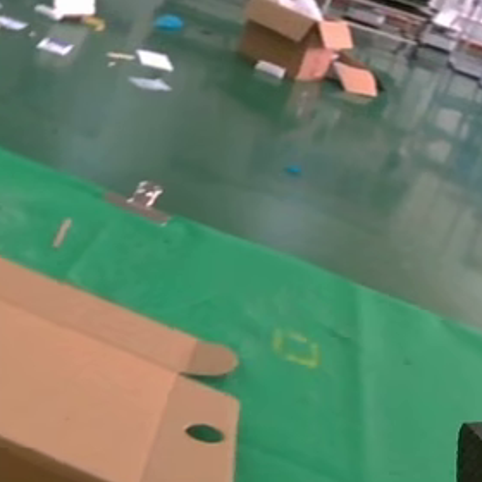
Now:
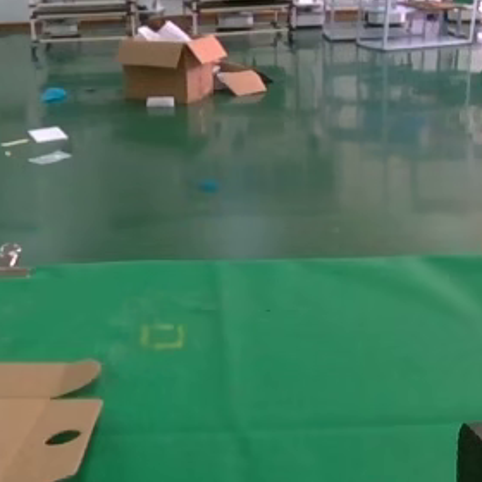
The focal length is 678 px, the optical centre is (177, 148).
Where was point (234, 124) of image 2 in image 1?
[325, 115]
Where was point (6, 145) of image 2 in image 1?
[112, 55]
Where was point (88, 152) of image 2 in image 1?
[184, 90]
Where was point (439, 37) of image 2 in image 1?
out of view
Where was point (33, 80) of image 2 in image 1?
out of view
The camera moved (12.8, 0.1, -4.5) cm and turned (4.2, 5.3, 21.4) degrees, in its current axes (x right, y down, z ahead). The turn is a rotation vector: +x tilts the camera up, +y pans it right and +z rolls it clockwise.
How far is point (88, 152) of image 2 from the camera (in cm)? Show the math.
Same point in image 1: (184, 90)
Lens distortion: small
Corrected for the turn = (184, 90) rotated by (-4.2, -5.3, -21.4) degrees = (110, 152)
Shift in x = 110 - 88 = 22 px
Pixels from centre = 110 - 177 = -67 px
Depth = (focal length × move right - pixels from centre × move ahead) / shift = (678 × 12.8 - (-67) × (-4.5)) / 22 = (8678.4 - 301.5) / 22 = 8376.9 / 22 = 380.8 cm
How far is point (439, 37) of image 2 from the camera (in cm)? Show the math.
Same point in image 1: out of view, so can't triangulate
Depth ≈ 659.8 cm
